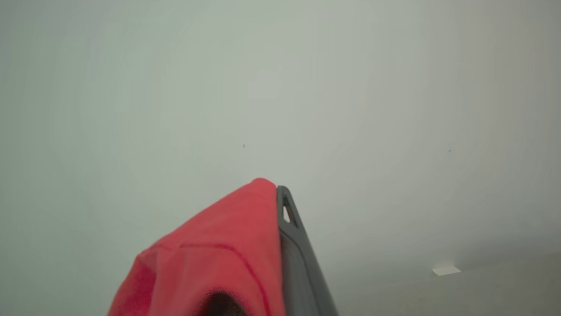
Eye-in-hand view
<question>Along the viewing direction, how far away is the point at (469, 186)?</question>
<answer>0.561 m</answer>
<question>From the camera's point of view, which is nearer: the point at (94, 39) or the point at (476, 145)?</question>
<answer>The point at (94, 39)</answer>
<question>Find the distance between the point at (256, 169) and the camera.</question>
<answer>0.542 m</answer>
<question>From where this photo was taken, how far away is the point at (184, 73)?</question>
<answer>0.496 m</answer>
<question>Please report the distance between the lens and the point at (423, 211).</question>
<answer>0.569 m</answer>
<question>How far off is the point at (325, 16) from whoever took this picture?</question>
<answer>0.497 m</answer>
